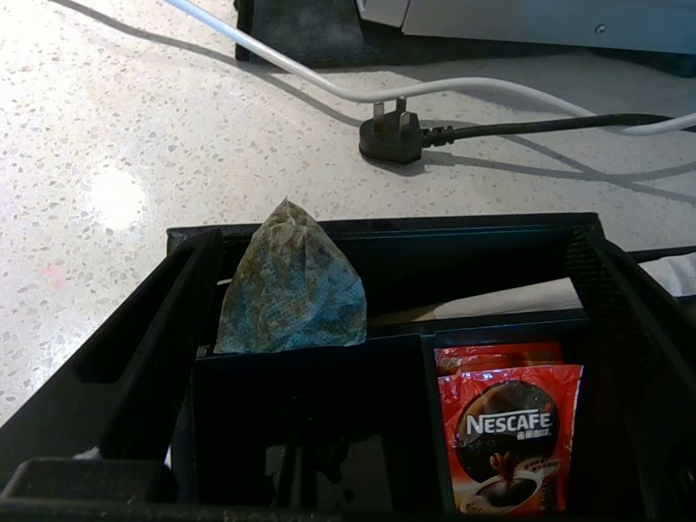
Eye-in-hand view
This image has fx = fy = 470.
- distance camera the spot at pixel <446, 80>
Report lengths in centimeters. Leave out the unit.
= 31.0
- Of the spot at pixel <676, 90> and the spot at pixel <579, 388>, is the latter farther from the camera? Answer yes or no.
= No.
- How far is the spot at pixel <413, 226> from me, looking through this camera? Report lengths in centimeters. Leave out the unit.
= 17.1
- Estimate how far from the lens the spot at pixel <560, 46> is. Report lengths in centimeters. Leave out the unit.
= 36.2
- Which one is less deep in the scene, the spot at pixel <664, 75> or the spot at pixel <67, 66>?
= spot at pixel <67, 66>
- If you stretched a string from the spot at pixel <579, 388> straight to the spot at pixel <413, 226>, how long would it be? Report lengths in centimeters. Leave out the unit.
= 9.8
